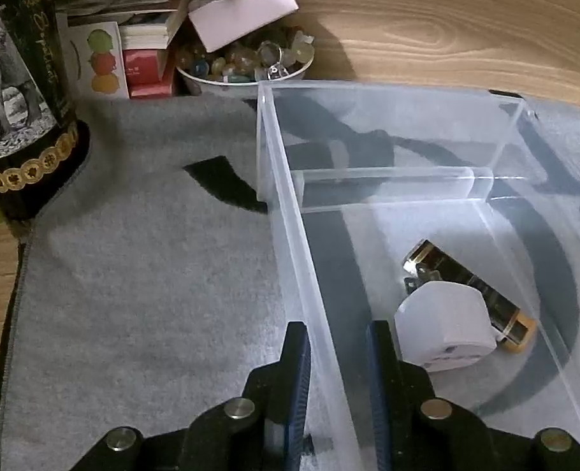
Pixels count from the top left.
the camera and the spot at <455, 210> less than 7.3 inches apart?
No
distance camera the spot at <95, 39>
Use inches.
Around 7.9 inches
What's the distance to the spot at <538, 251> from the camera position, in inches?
Around 7.8 inches
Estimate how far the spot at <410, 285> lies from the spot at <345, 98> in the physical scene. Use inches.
Around 4.0 inches
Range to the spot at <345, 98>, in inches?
Around 7.4 inches
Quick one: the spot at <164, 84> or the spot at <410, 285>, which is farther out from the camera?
The spot at <164, 84>
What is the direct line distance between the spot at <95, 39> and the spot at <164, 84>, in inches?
Around 2.3 inches
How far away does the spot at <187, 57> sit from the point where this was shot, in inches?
Around 10.1 inches
